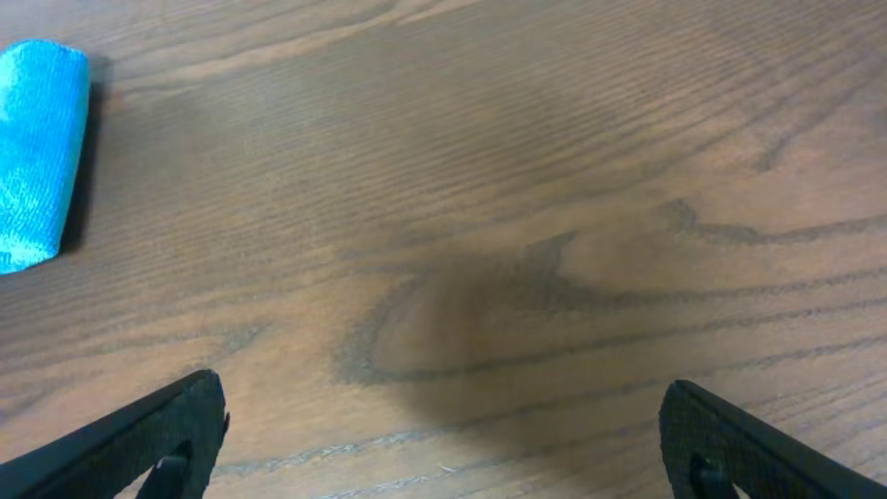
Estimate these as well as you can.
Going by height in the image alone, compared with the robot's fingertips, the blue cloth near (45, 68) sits higher.
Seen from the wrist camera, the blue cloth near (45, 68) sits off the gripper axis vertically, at 5.7 cm up.
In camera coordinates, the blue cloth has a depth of 28.1 cm.
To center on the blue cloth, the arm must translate left.
